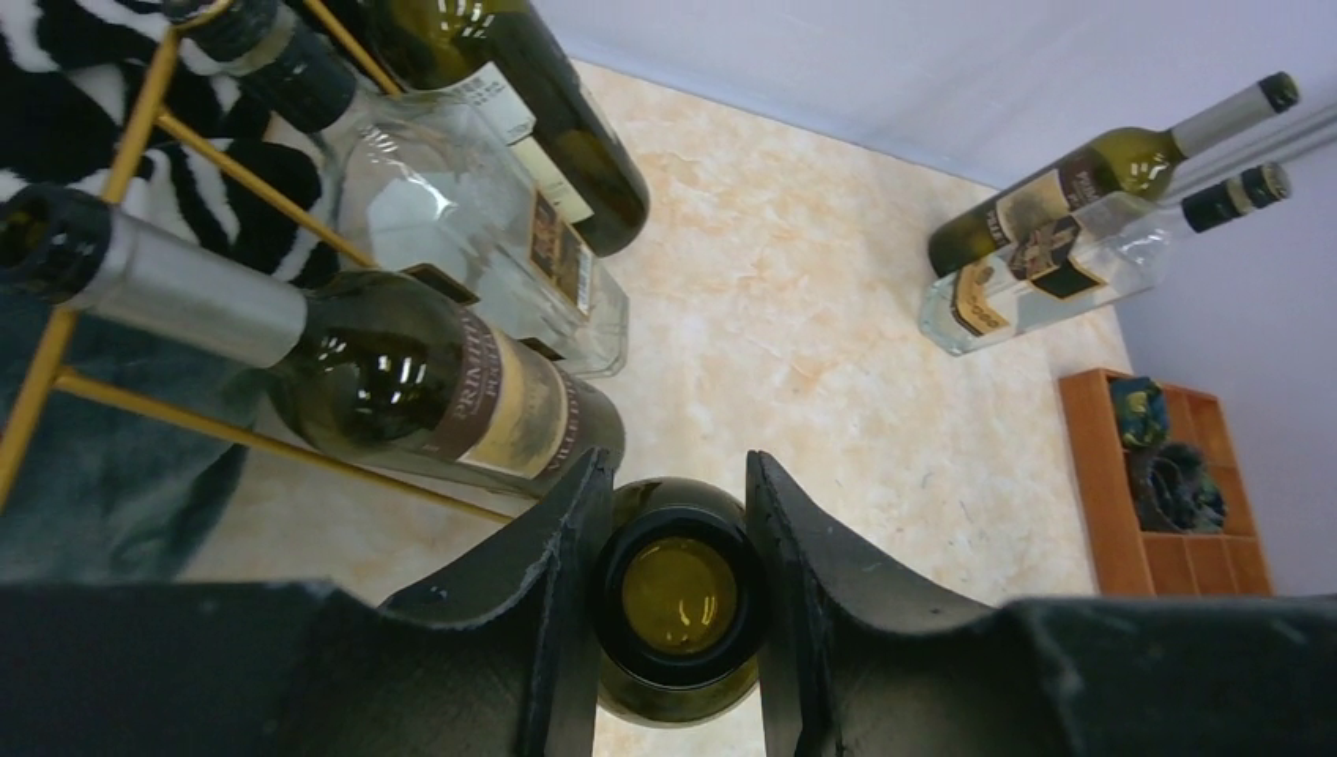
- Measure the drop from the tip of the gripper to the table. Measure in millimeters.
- 286 mm
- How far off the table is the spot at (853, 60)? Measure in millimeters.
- 72 mm
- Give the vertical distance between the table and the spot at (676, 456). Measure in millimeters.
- 0 mm
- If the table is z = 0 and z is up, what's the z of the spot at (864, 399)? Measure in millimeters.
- 0 mm
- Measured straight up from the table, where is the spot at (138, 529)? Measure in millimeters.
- 52 mm
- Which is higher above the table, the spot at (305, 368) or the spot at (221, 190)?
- the spot at (305, 368)
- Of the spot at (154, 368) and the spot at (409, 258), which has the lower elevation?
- the spot at (154, 368)
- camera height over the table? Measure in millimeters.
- 414 mm
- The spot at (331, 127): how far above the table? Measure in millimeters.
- 181 mm
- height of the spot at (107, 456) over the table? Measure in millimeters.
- 79 mm
